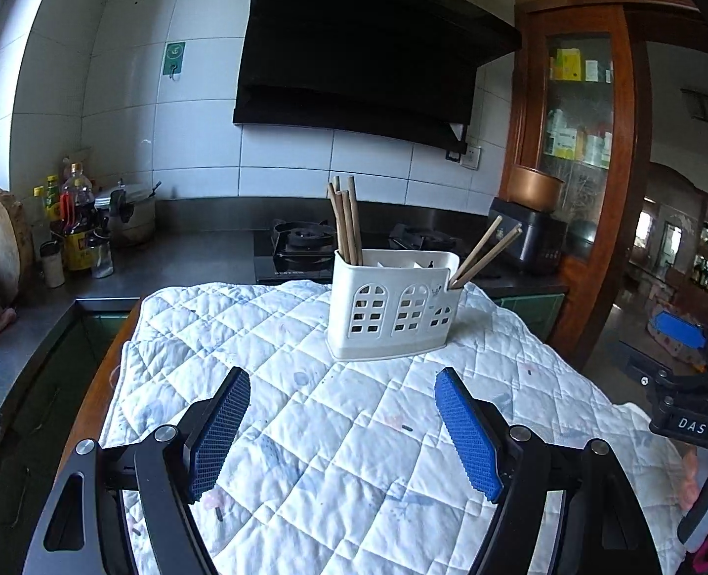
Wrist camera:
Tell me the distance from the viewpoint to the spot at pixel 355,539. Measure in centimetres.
It's roughly 19.0 centimetres from the lens.
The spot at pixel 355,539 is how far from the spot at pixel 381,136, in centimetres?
That's roughly 118.3 centimetres.
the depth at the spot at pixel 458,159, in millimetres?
I'd say 1202 millimetres.
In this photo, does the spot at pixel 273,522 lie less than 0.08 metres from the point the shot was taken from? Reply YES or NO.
NO
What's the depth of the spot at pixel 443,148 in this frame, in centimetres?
It's 108.9 centimetres away.
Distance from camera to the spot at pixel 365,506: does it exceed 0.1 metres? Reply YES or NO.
YES
